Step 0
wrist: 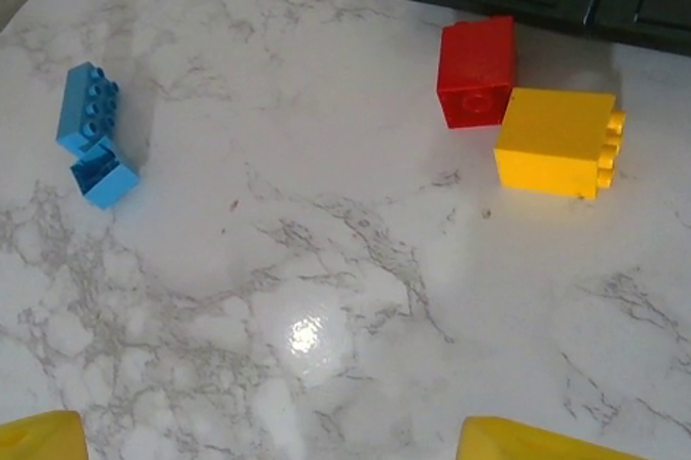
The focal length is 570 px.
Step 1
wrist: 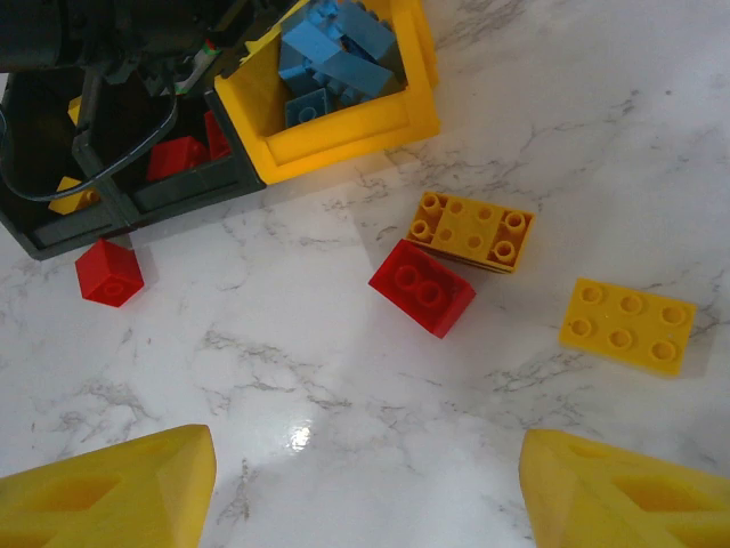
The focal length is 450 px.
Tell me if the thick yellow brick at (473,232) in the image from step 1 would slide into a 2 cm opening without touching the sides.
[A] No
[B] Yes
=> [A]
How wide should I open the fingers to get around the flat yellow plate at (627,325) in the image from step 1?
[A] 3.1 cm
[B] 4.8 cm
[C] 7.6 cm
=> [A]
